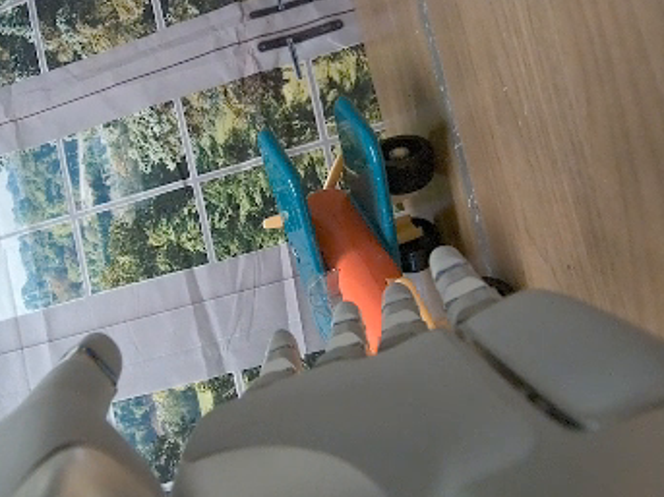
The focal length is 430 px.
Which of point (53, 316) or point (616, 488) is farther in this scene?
point (53, 316)

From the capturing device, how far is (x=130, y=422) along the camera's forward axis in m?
0.593

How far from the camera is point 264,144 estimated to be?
0.370 meters

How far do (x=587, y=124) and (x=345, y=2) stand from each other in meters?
0.519

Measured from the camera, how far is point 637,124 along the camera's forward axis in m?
0.181

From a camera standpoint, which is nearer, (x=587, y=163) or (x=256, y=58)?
(x=587, y=163)

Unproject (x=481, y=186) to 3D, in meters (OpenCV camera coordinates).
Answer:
(0.106, -0.042, 0.342)

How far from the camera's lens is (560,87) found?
0.726 feet

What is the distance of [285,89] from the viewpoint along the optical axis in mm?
629

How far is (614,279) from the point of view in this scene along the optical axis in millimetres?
217

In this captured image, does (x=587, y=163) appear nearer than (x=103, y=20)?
Yes

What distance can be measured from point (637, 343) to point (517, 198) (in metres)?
0.235

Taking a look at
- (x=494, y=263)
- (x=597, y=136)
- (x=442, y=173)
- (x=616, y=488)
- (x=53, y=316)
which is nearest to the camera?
(x=616, y=488)

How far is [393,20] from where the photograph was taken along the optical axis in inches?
17.91

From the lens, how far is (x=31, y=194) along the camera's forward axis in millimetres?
607

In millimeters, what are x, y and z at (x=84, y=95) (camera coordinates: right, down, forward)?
(-385, -218, 617)

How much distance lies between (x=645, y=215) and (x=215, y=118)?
0.548 m

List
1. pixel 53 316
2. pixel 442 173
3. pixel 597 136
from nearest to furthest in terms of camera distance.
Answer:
pixel 597 136
pixel 442 173
pixel 53 316

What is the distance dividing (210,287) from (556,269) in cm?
46.4

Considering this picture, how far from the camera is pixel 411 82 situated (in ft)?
1.483

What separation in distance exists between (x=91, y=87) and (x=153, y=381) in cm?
42.5

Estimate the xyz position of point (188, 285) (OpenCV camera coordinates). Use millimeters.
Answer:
(-214, 50, 611)

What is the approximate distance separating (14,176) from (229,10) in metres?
0.409
